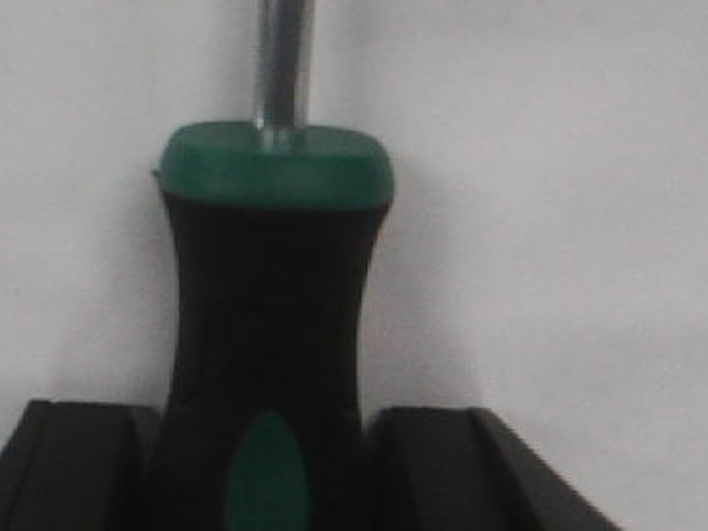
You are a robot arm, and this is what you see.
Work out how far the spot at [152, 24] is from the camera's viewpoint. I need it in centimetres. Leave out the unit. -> 10.8
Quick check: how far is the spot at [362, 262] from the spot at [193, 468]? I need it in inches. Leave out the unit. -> 1.1
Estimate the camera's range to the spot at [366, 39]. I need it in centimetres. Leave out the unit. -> 11.1
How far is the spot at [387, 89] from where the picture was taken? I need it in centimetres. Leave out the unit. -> 11.3
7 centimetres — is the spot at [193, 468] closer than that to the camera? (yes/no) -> No.
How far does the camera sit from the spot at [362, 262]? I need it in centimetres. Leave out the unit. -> 10.0
